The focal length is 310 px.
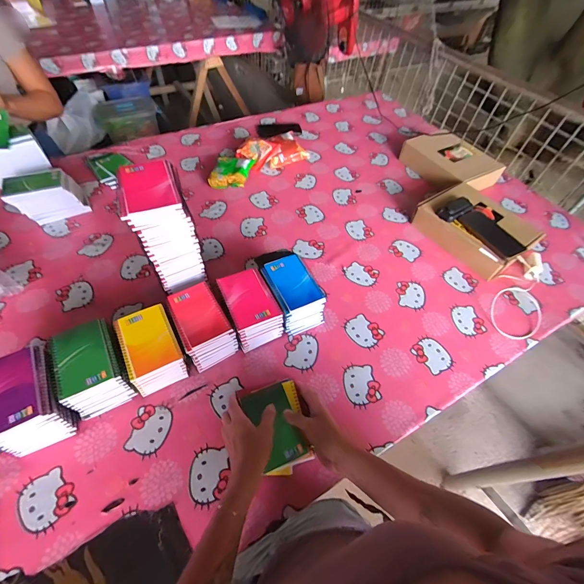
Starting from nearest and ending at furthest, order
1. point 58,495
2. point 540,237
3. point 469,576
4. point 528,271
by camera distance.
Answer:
1. point 469,576
2. point 58,495
3. point 528,271
4. point 540,237

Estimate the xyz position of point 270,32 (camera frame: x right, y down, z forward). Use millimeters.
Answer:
(-141, -1707, 2033)

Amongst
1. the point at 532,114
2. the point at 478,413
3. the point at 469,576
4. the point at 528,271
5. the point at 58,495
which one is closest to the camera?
the point at 469,576

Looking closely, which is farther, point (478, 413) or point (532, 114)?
point (478, 413)

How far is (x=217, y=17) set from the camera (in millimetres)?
2171

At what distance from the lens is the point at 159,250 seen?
0.560 meters

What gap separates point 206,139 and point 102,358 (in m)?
0.944

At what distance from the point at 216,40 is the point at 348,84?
89.4 centimetres

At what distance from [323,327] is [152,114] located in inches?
83.99

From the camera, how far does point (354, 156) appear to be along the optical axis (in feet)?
3.881

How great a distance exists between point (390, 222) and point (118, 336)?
2.611 feet

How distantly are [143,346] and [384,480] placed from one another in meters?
0.446

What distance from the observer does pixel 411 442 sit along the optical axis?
150.1cm

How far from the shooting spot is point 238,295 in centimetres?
63.2

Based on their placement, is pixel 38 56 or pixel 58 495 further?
pixel 38 56

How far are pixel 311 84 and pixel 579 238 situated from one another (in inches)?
63.10

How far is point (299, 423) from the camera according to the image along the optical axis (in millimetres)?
505

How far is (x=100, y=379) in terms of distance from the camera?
0.519 meters

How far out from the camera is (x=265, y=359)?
660 mm

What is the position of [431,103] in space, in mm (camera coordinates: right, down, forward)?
(631, -851, 1390)

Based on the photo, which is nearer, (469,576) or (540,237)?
(469,576)

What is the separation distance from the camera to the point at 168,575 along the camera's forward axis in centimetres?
45.7

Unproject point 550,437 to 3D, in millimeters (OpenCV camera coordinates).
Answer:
(1325, 747, 1581)
